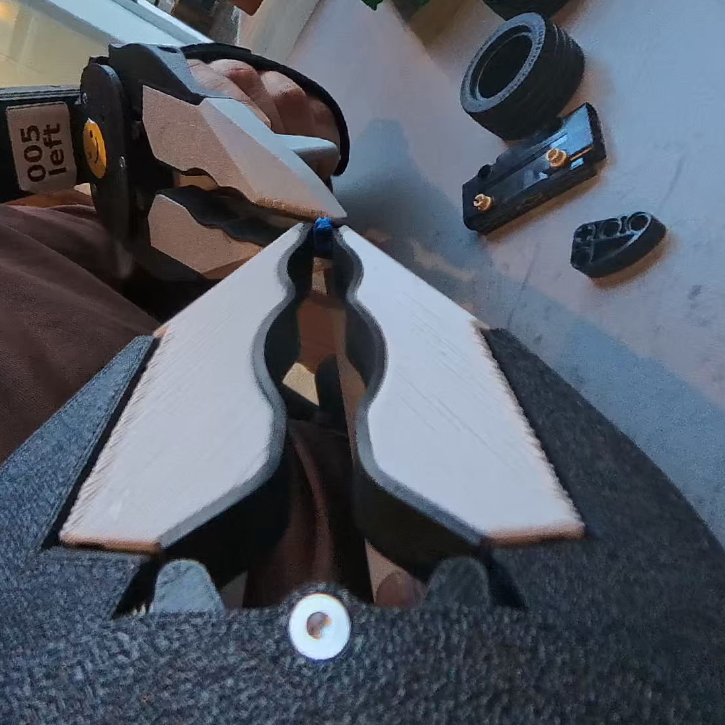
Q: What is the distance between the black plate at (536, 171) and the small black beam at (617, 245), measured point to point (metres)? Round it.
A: Approximately 0.05 m
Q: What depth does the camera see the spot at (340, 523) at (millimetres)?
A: Approximately 326 mm
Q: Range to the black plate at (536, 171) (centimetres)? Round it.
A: Approximately 19 cm
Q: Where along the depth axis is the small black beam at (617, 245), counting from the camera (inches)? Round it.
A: Approximately 6 in
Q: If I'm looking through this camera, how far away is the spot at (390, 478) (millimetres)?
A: Approximately 74 mm
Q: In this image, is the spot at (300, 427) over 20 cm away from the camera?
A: Yes
